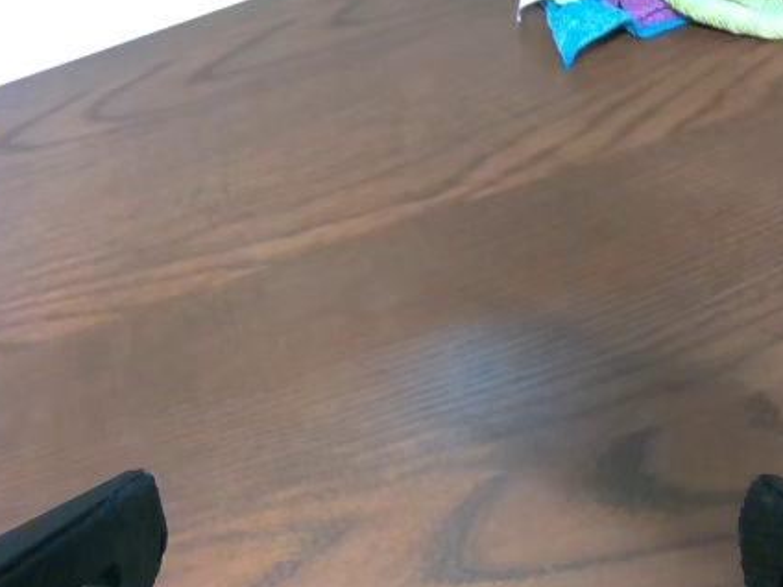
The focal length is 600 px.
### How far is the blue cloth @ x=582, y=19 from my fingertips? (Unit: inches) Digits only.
17.3

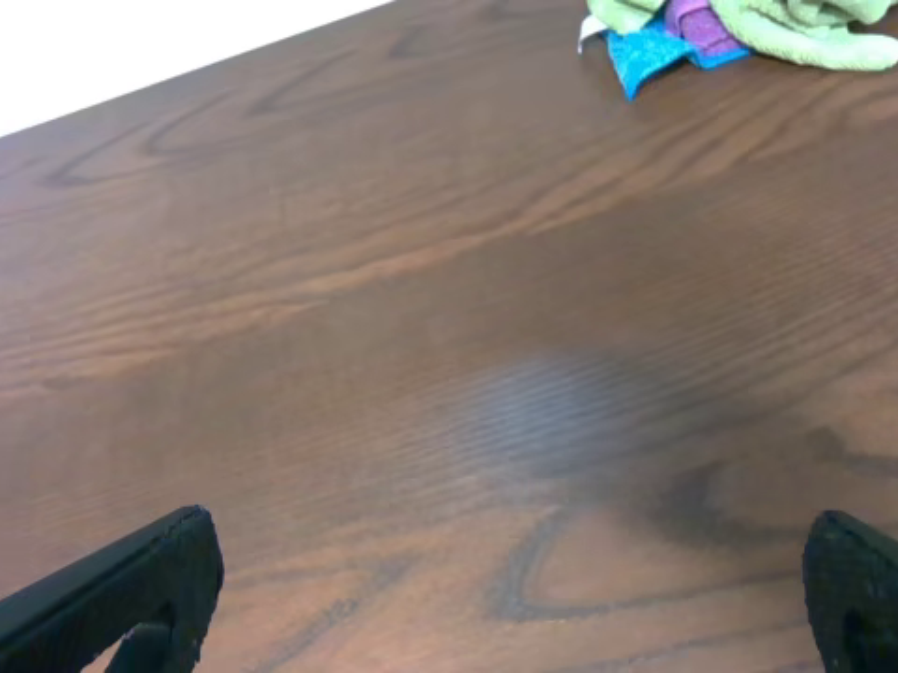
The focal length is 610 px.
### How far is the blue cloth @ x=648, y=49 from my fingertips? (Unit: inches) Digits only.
17.3

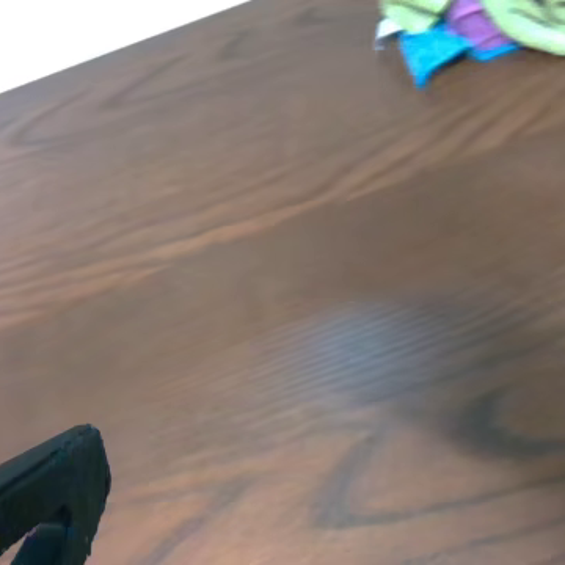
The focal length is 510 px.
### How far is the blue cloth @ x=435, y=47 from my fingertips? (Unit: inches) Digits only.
17.2

